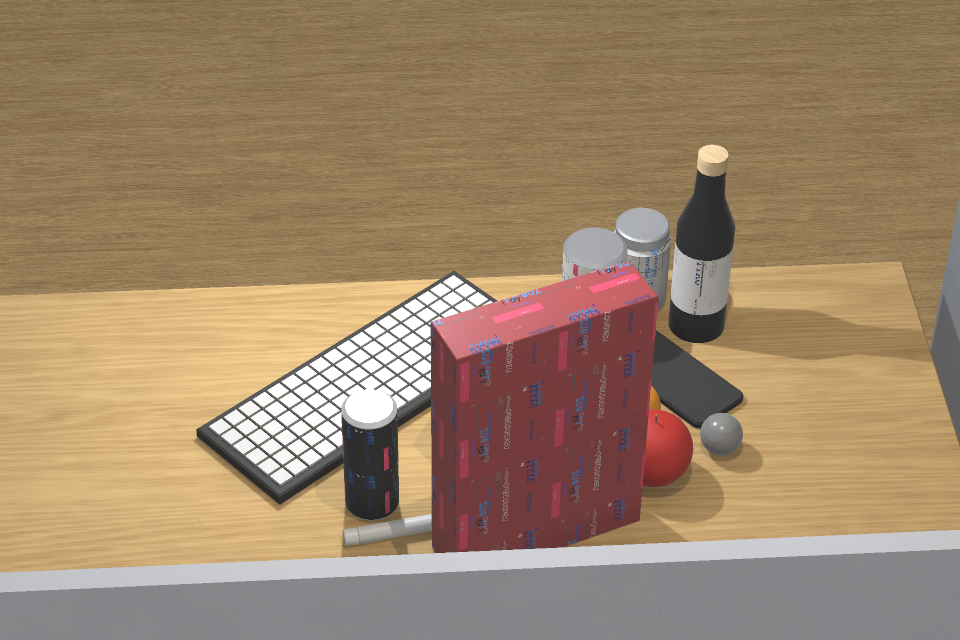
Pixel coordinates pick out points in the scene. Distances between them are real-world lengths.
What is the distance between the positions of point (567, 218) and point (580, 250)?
53.87 inches

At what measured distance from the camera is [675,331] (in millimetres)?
2431

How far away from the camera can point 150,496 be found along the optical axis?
7.388 ft

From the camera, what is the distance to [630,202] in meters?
3.745

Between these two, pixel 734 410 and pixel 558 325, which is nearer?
pixel 558 325

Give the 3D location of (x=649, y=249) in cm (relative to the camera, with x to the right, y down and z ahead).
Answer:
(17.7, -7.4, 239.2)

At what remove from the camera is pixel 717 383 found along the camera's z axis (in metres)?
2.368

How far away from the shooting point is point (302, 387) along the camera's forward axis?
7.692ft

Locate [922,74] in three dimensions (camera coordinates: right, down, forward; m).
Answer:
(0.778, -0.432, 4.018)

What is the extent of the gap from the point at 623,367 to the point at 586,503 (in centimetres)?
16.9

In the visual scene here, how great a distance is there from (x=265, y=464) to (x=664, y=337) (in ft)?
1.491

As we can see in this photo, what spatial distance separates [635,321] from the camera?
2045 millimetres

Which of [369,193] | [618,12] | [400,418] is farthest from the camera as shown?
[618,12]

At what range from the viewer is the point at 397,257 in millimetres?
3636

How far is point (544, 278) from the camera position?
2.501 m

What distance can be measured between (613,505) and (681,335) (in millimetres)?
291

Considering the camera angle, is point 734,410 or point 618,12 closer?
point 734,410

